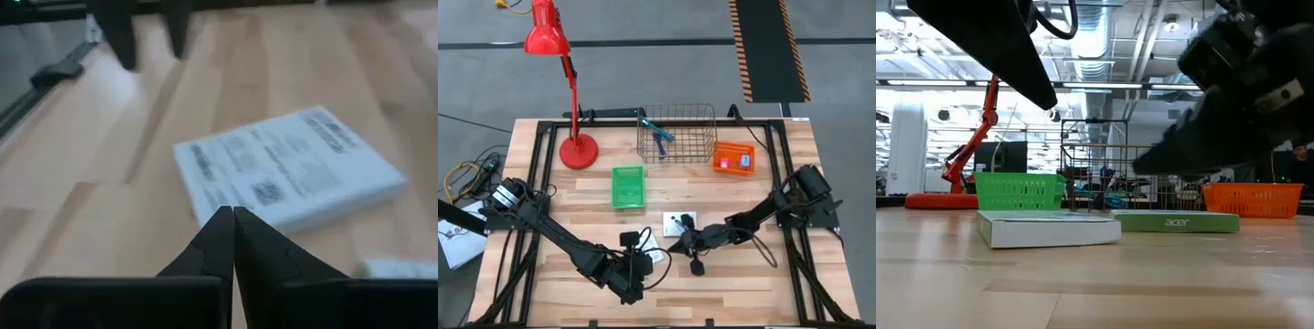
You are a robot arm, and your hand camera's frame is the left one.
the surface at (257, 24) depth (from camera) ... 41.1 centimeters
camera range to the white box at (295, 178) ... 17.9 centimeters
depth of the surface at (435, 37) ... 33.1 centimeters
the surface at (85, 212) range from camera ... 18.7 centimeters
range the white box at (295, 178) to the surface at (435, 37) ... 28.2 centimeters
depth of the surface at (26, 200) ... 19.8 centimeters
